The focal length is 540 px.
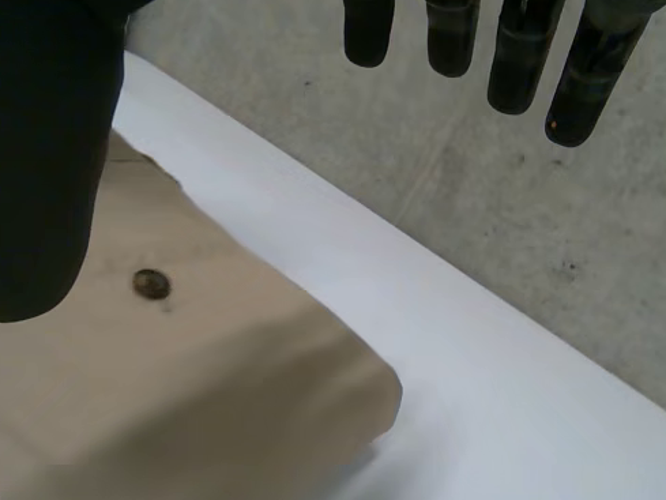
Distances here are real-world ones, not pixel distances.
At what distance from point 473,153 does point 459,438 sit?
15.41 inches

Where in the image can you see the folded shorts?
(119,403)

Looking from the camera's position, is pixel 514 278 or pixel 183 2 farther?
pixel 183 2

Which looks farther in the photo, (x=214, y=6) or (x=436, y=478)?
(x=214, y=6)

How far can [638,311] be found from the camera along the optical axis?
0.570 metres

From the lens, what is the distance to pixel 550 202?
0.604m

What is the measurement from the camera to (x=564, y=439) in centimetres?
40.3

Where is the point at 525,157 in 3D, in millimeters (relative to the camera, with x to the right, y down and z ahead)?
(220, -106, 612)

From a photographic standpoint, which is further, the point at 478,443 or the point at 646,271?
the point at 646,271

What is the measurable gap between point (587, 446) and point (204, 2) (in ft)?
2.557

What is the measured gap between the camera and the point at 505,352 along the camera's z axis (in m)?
0.504

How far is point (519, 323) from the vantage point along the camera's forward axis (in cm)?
59.4

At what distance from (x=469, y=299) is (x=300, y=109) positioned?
0.362 metres

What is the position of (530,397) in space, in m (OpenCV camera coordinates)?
(0.165, 0.123, 0.440)

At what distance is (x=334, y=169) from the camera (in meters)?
0.742

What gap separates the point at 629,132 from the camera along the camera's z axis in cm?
55.5

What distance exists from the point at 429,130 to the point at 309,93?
0.608ft

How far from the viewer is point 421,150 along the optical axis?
67.6 centimetres
